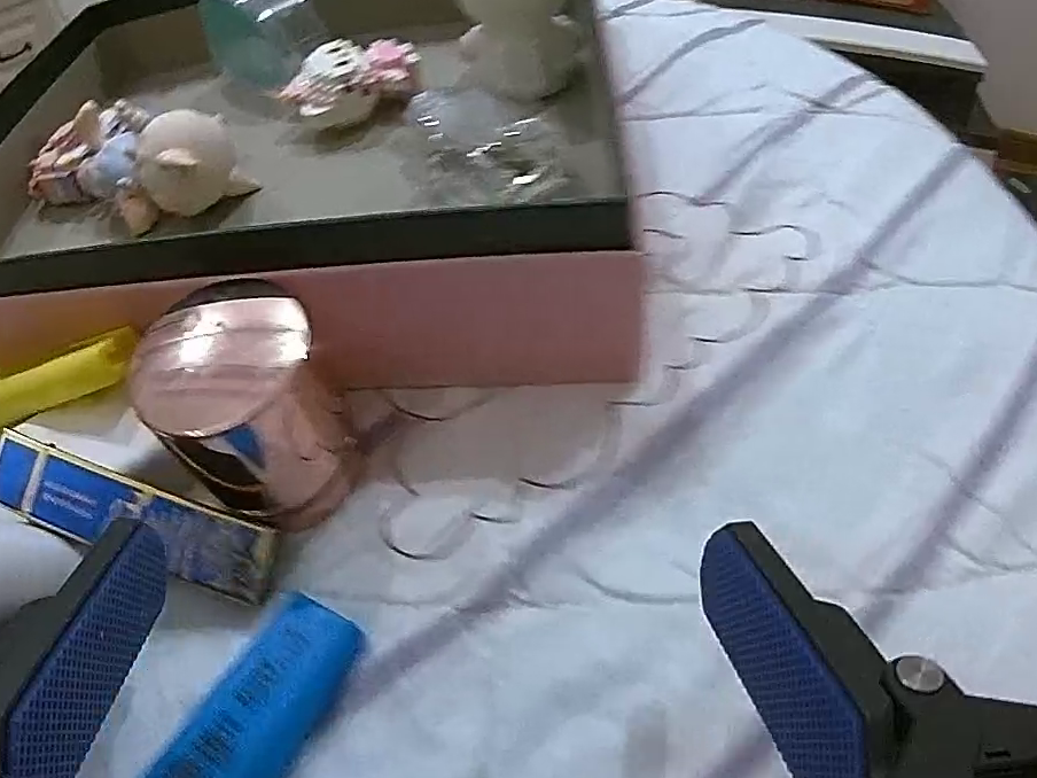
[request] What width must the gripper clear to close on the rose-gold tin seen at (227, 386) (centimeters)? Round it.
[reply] About 4 cm, judging by the image.
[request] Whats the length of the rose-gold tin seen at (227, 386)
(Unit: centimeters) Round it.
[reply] It comes to about 6 cm.
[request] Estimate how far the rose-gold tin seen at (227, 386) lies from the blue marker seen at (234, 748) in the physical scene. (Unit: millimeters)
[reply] roughly 79 mm
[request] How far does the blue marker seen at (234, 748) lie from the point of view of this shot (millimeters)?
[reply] I'd say 127 mm.
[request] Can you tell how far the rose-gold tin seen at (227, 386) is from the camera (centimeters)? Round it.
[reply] It's 15 cm away.
